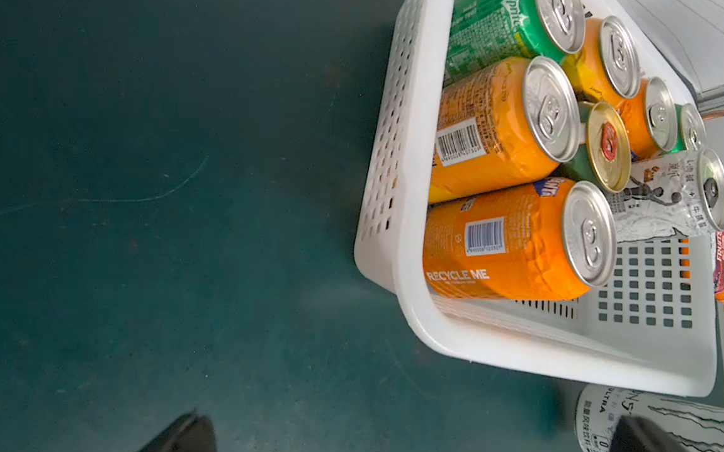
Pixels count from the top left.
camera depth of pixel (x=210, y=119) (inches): 9.3
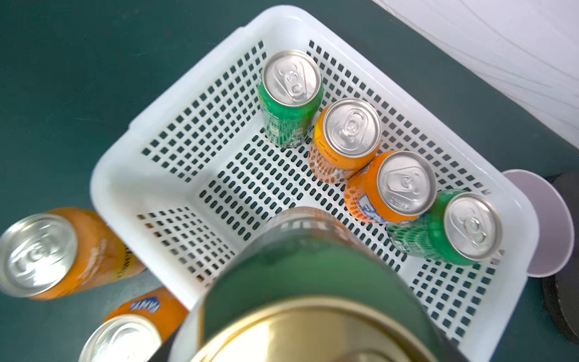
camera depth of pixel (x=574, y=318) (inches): 11.1
